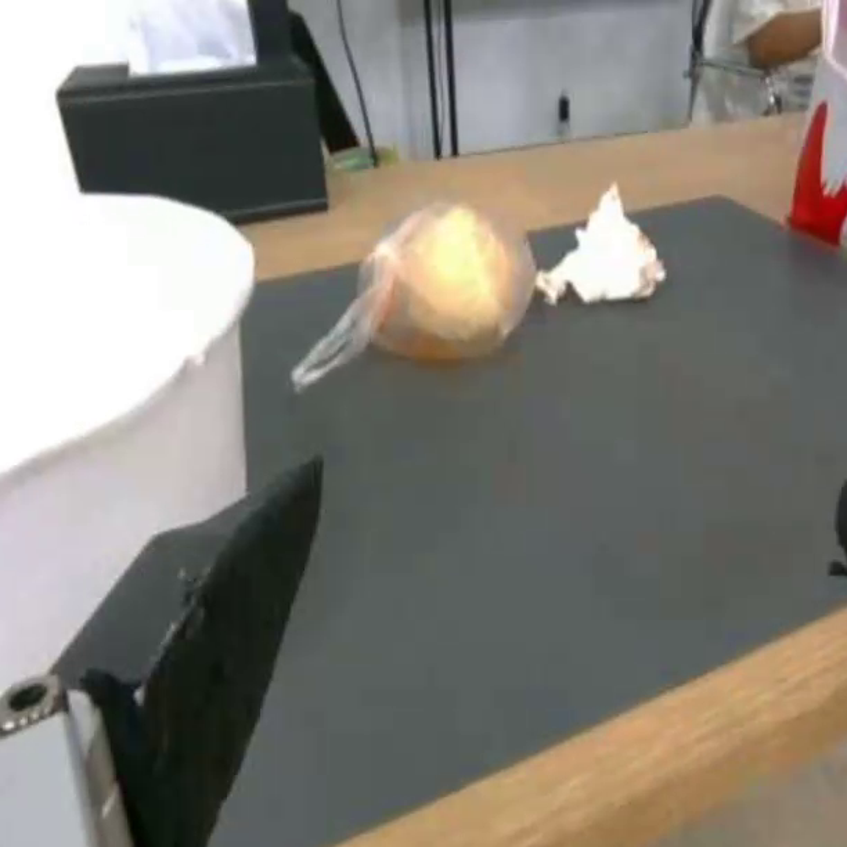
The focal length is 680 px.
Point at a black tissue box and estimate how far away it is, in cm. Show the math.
Location: (194, 133)
Endpoints: (68, 141), (320, 99)
Span in pixels = sqrt((320 - 68)**2 + (141 - 99)**2) = 255 px
Physical span ~ 20.5 cm
Depth = focal length * physical span / span in pixels = 680 * 20.5 / 255 = 54.7 cm
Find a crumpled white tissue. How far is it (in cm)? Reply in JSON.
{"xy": [608, 256], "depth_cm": 47.8}
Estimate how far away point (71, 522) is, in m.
0.178
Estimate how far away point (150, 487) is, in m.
0.198
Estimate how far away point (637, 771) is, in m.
0.216
